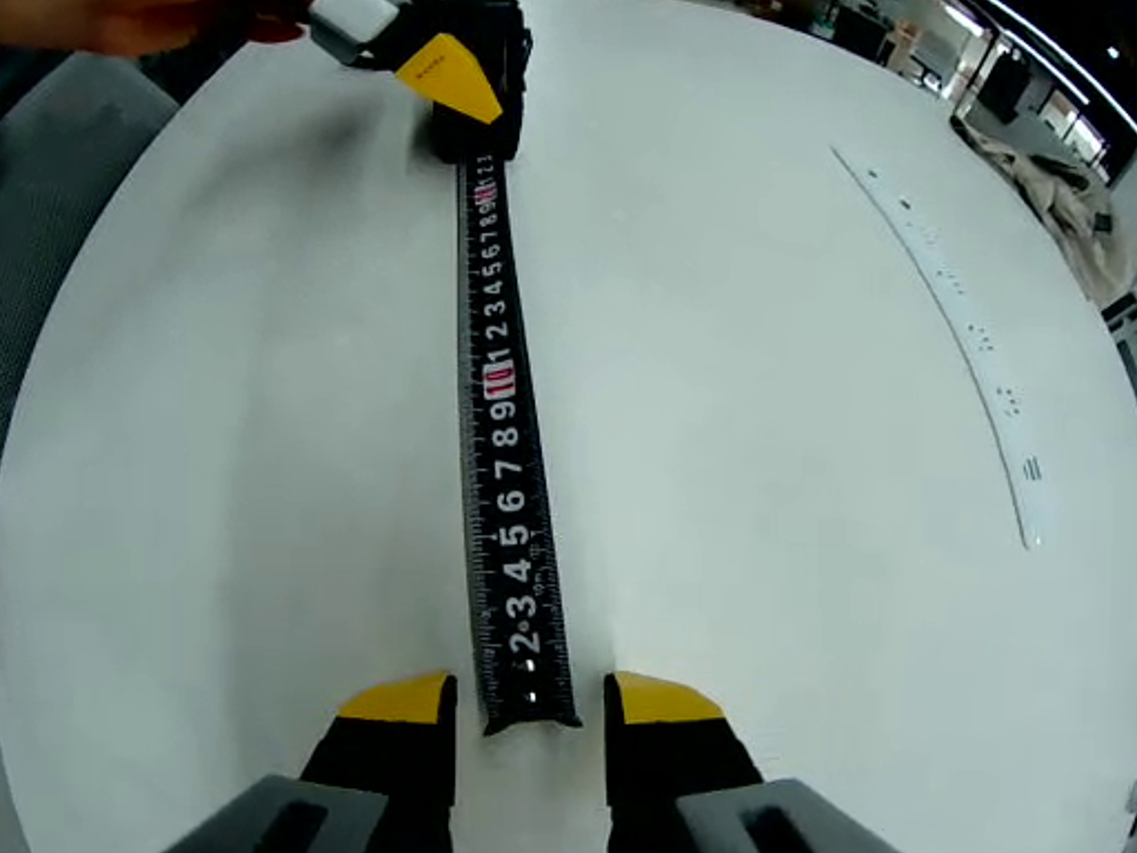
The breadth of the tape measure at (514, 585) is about 1.0 in.
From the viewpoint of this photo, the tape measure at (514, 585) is 4.9 in away.
